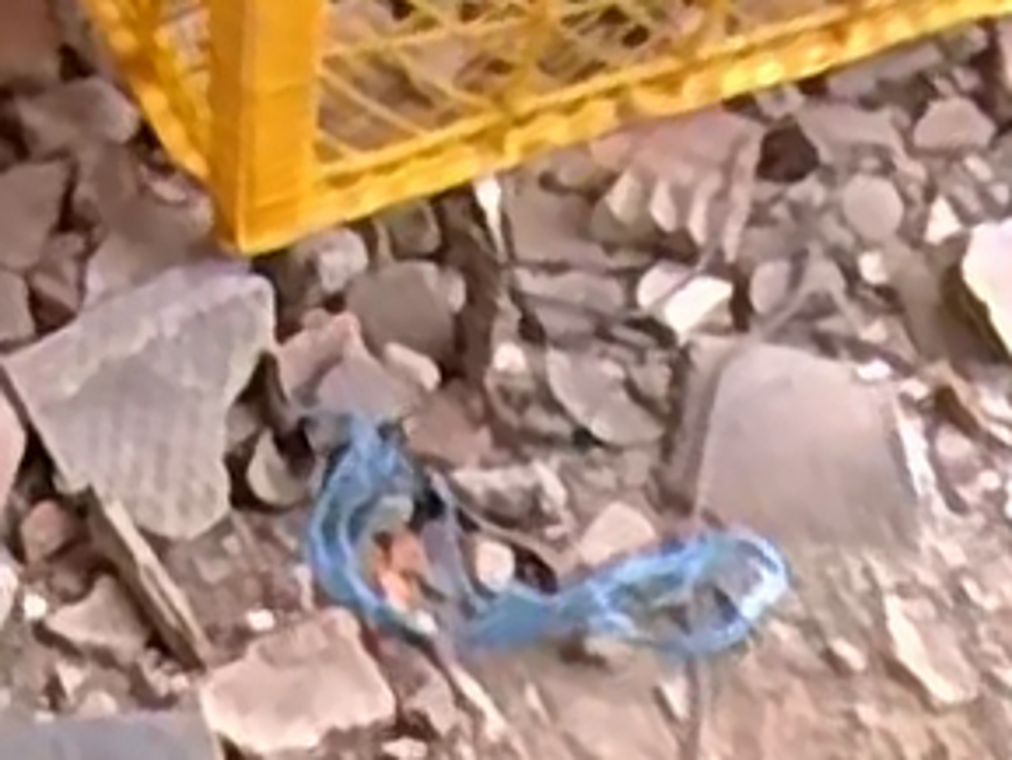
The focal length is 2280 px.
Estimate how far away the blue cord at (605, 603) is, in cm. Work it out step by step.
Edges: (311, 495), (758, 630)
Actual size ≈ 14.1 cm
Apparent size = √((758 - 311)² + (630 - 495)²) = 467 px
Distance from the camera = focal length · actual size / apparent size = 2280 · 14.1 / 467 = 68.8 cm
